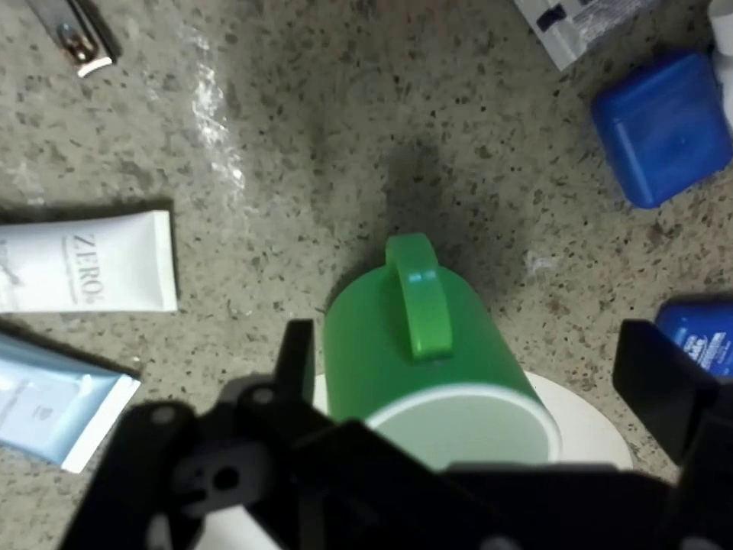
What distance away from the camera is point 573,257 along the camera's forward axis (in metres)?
0.25

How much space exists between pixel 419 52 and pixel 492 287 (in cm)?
10.8

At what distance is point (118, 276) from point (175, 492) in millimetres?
134

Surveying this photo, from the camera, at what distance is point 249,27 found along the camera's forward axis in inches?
7.24

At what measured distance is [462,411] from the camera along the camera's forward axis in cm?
16.7

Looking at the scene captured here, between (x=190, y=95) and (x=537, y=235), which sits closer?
(x=190, y=95)

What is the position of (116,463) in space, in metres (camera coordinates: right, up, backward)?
(-0.042, -0.032, -0.094)

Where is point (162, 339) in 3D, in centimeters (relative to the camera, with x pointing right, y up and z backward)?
(-8.9, -2.8, -24.2)

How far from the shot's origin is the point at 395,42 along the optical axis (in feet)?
0.63

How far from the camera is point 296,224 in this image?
0.732ft

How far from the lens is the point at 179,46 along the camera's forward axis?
184 mm

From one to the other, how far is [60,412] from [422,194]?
17.9cm

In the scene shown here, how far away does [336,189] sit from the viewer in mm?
217

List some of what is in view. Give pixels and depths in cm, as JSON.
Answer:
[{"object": "white tube lettered ZERO", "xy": [56, 268], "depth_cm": 19.6}, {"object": "nail clipper", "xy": [74, 38], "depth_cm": 16.9}, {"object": "blue floss box", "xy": [715, 332], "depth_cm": 26.3}]

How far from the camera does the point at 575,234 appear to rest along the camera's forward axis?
0.24 metres

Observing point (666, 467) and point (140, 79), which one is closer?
point (140, 79)

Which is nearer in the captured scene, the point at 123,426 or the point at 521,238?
the point at 123,426

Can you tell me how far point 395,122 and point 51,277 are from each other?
0.14 meters
